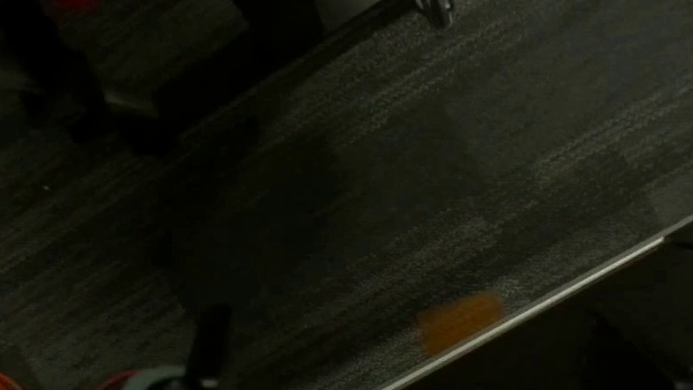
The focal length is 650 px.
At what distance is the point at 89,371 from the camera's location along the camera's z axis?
1.144m

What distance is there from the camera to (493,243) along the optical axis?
3.655ft

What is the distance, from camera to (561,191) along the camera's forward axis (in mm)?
1105

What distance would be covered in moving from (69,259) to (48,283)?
6.2 centimetres

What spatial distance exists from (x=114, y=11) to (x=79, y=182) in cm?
30.3

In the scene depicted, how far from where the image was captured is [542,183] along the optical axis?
3.623ft

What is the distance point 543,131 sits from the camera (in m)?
1.098

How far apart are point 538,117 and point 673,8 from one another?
0.841ft

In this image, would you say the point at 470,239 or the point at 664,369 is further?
the point at 470,239

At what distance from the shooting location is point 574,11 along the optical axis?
108.4 cm

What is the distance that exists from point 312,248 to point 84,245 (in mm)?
414

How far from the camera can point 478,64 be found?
1.091 meters

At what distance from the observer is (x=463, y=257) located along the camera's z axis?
3.664 feet

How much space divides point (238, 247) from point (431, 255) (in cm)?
33.3

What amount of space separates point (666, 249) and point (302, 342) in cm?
58.6

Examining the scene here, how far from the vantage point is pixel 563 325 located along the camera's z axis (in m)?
0.809

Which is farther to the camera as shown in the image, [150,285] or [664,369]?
[150,285]

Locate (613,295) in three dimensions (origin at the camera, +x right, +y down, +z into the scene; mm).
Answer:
(324, 124, 817)

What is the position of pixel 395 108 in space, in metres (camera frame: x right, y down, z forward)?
(0.080, -0.142, 1.099)

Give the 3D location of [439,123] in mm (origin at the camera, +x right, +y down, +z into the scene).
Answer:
(151, -118, 1099)

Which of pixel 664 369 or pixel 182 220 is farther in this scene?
pixel 182 220
